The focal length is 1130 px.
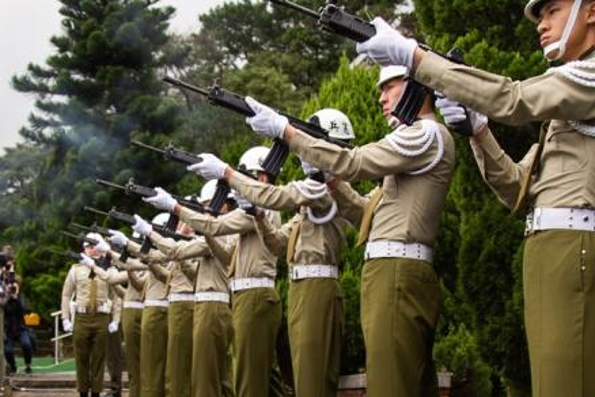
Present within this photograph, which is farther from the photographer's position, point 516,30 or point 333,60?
point 333,60

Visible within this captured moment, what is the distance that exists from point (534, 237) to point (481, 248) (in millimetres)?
1800

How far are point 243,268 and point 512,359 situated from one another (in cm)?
251

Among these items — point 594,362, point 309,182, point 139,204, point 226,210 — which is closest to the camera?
point 594,362

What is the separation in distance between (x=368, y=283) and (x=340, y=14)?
1.05m

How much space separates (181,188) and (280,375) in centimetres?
2224

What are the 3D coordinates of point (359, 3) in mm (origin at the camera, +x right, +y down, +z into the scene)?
(1223, -3954, 23790)

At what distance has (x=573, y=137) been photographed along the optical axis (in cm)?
348

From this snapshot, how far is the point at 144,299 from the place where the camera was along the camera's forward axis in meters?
11.6

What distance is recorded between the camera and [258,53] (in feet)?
121

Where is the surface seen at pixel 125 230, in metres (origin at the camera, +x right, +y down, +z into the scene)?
(-4.46, 0.82, 29.26)

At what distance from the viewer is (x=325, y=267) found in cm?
585

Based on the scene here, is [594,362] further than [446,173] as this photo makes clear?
No

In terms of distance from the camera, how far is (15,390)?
1720 centimetres

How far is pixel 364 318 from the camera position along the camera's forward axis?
4498 millimetres

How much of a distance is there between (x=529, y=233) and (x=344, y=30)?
120cm

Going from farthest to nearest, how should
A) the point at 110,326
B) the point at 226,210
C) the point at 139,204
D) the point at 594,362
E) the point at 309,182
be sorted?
the point at 139,204 > the point at 110,326 > the point at 226,210 > the point at 309,182 > the point at 594,362

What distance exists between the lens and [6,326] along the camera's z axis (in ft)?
63.8

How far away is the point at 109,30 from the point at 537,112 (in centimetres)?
2927

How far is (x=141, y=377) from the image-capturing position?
11.1 meters

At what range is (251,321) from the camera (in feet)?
23.2

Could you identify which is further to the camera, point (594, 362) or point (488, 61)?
point (488, 61)

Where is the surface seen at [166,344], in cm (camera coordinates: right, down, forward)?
(-127, 142, 1092)
